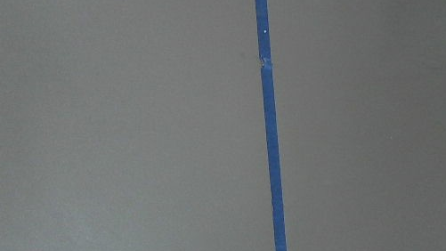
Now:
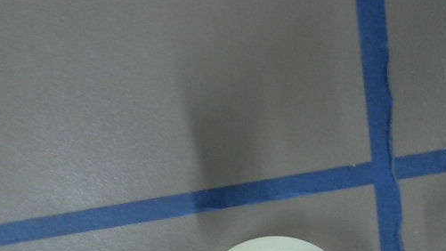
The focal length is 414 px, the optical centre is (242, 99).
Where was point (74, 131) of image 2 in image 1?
out of view
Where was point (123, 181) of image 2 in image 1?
out of view
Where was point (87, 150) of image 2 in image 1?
out of view
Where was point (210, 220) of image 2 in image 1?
out of view
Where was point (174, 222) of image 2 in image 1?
out of view
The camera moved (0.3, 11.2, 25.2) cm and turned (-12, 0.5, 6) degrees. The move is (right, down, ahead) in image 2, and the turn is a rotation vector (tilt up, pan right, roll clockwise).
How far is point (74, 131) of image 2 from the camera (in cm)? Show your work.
In image 1: out of view, so can't triangulate
Estimated depth ≈ 16.5 cm
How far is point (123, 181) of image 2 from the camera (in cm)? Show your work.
In image 1: out of view, so can't triangulate
Estimated depth ≈ 17.2 cm
